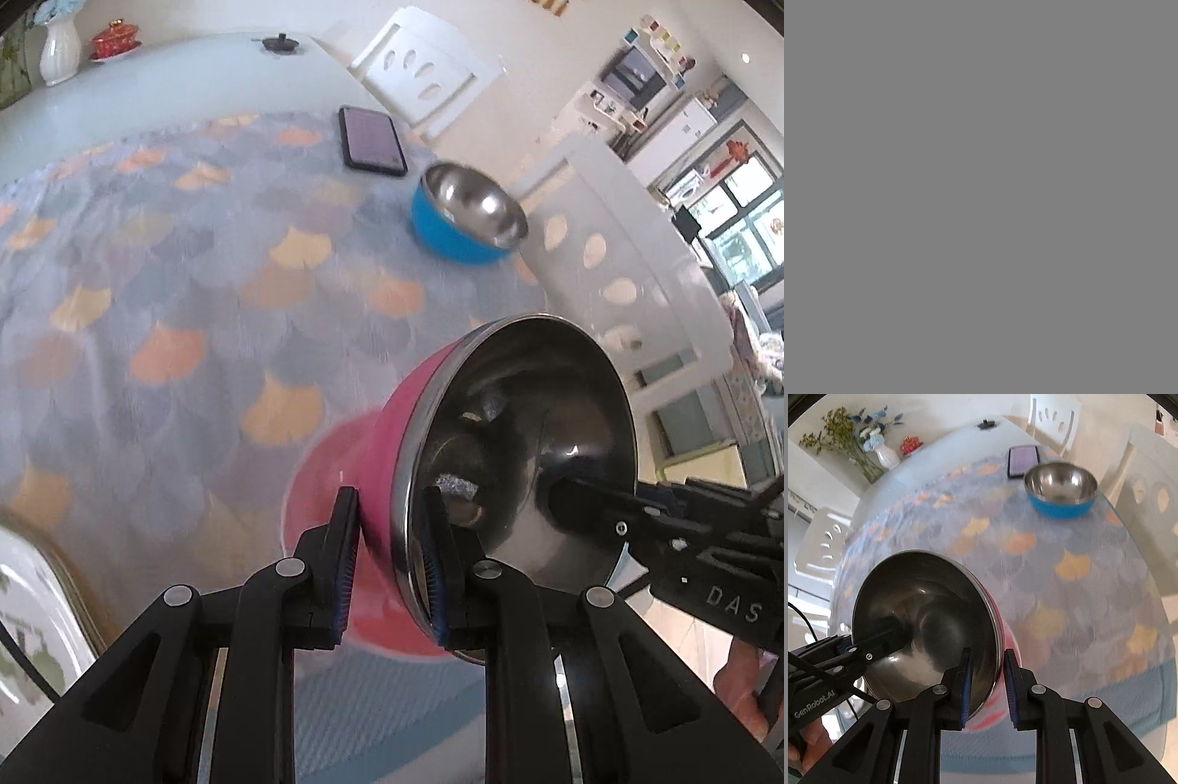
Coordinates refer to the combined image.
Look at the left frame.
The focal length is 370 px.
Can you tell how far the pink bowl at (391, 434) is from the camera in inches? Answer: 3.8 inches
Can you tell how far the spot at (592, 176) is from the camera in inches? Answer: 14.6 inches
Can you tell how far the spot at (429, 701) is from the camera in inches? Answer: 7.8 inches
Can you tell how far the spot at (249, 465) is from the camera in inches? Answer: 8.7 inches
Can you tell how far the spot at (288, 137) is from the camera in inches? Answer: 14.0 inches
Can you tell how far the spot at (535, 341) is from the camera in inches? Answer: 5.3 inches
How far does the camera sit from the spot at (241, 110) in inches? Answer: 14.0 inches
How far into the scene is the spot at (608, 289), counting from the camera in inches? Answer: 16.1 inches
